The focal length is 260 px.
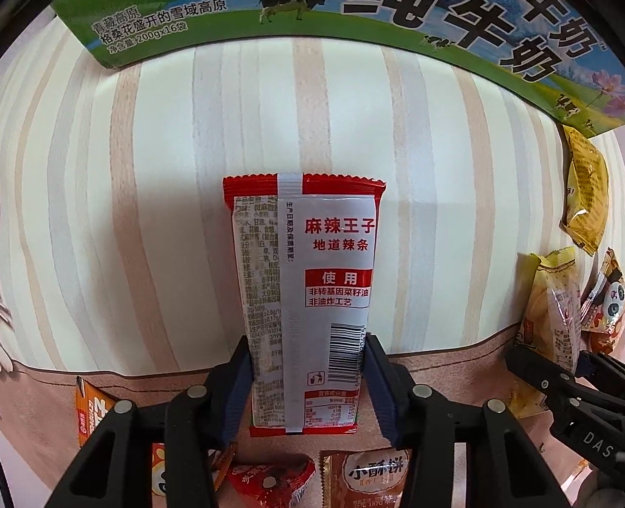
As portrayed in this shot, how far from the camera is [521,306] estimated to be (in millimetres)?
125

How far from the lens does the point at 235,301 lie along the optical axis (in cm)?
10.5

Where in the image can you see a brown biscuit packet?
(360, 485)

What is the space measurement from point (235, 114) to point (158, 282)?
77mm

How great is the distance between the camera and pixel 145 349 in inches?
4.00

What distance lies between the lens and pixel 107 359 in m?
0.10

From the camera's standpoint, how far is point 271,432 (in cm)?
10.5

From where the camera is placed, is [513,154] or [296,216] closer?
[296,216]

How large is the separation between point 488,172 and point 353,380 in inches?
4.85

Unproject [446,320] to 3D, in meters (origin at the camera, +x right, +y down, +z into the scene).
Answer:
(0.070, 0.034, 0.121)

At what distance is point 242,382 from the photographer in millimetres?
85

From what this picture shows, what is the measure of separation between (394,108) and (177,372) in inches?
6.23

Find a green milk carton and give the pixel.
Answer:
(348, 22)

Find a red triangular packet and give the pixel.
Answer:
[272,489]

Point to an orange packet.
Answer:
(89, 413)

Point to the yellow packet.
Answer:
(556, 306)

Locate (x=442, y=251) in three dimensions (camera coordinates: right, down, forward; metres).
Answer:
(0.061, -0.002, 0.113)

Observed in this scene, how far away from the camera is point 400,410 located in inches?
2.57

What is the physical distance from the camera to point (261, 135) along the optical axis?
0.10 metres

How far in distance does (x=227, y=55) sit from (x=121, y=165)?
0.07 m
